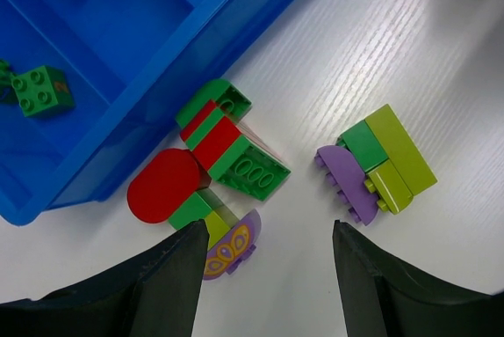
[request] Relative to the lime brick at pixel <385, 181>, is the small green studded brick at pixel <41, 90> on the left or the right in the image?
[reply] Left.
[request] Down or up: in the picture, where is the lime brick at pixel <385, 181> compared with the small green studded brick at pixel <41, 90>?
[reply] Down.
